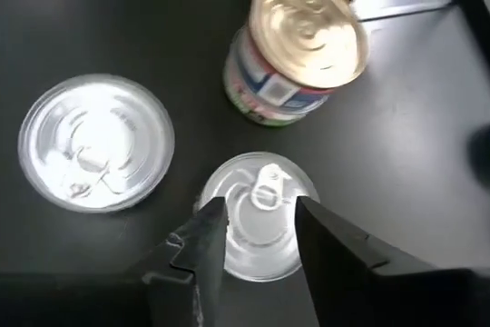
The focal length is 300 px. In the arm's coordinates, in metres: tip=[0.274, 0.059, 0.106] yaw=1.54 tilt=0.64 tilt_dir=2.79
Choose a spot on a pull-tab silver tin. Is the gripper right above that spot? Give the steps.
Pull-tab silver tin: pixel (259, 213)
Where the gripper would land: (217, 222)
Gap right in the image ≈ 0.023 m
Gap up in the image ≈ 0.005 m
Image right, in the arm's axes = (cos(yaw), sin(yaw)) = (cos(1.54), sin(1.54)) = (0.031, 1.000)
Image up, in the arm's axes = (-sin(yaw), cos(yaw)) = (-1.000, 0.031)
Move = gap right × image right + gap up × image up = 0.023 × (0.031, 1.000) + 0.005 × (-1.000, 0.031) = (-0.004, 0.023) m
Target = tip + move = (0.274, 0.059) + (-0.004, 0.023) = (0.270, 0.082) m
Distance to move = √((-0.004)² + 0.023²) = 0.023 m
Lined up (within 0.02 m)? 0.023 ≥ 0.02, so no
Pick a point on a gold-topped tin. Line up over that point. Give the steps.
Gold-topped tin: pixel (303, 54)
Where the gripper would land: (217, 222)
Gap right in the image ≈ 0.041 m
Gap up in the image ≈ 0.102 m
Image right, in the arm's axes = (cos(yaw), sin(yaw)) = (cos(1.54), sin(1.54)) = (0.031, 1.000)
Image up, in the arm's axes = (-sin(yaw), cos(yaw)) = (-1.000, 0.031)
Move = gap right × image right + gap up × image up = 0.041 × (0.031, 1.000) + 0.102 × (-1.000, 0.031) = (-0.101, 0.044) m
Target = tip + move = (0.274, 0.059) + (-0.101, 0.044) = (0.173, 0.103) m
Distance to move = √((-0.101)² + 0.044²) = 0.110 m
Lined up before moving (within 0.02 m)? 0.110 ≥ 0.02, so no
